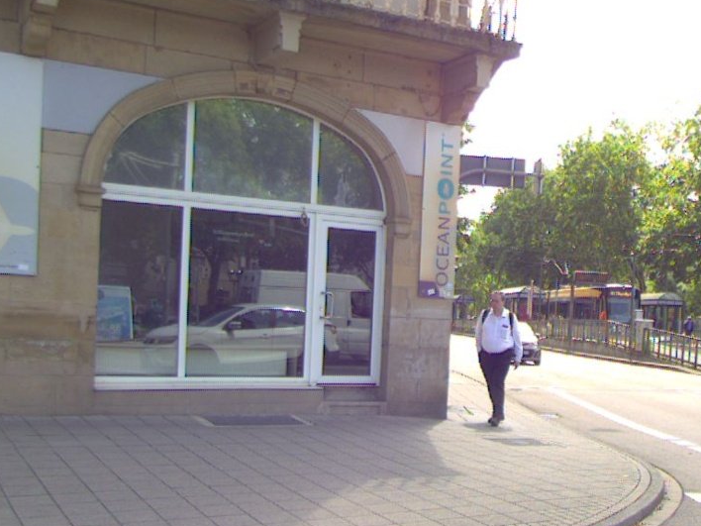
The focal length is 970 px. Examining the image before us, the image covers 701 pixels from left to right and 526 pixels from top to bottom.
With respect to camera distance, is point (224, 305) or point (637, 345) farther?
point (637, 345)

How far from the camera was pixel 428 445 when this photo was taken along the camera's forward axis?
980 centimetres

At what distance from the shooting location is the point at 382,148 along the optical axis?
12.6 metres

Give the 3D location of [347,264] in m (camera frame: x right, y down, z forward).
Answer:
(-0.03, 0.04, 17.34)

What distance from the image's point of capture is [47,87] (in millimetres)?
10877

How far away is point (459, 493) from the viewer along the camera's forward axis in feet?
24.6

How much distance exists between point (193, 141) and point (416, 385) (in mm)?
4113

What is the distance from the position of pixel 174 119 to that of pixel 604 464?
20.2ft

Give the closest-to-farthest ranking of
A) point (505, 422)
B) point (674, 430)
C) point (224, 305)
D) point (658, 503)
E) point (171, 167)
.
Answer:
point (658, 503)
point (171, 167)
point (505, 422)
point (674, 430)
point (224, 305)

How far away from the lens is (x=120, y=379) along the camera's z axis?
446 inches

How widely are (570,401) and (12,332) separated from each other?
10.5 m

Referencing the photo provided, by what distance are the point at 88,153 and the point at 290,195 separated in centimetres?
249

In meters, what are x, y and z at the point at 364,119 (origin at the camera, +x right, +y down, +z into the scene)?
(0.21, -1.72, 12.45)

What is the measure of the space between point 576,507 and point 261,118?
260 inches

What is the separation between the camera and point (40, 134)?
35.4 feet

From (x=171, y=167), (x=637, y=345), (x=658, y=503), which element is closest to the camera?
(x=658, y=503)

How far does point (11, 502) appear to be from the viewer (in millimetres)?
6687

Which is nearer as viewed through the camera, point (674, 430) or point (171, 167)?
point (171, 167)

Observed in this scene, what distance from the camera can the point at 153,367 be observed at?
11.5 meters

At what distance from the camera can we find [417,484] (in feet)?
25.7

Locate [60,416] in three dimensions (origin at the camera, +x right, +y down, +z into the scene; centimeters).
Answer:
(-297, 154, 1027)

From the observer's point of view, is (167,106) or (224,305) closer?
(167,106)

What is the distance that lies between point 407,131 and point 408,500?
642cm
